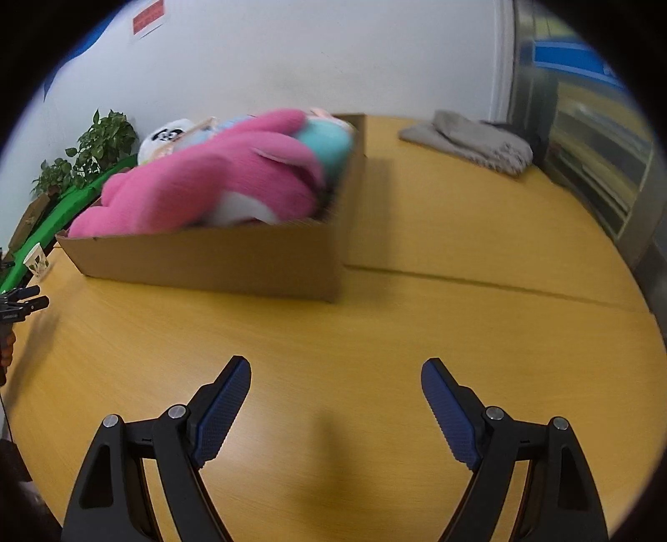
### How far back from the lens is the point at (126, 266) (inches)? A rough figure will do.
Its depth is about 9 in.

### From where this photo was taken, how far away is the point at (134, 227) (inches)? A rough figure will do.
I'd estimate 7 in.

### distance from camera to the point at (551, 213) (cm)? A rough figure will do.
Somewhere near 32 cm.

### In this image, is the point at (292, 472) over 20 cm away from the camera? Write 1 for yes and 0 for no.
0

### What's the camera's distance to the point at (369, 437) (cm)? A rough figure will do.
15 cm, roughly.

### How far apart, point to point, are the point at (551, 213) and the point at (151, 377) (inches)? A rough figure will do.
24 in

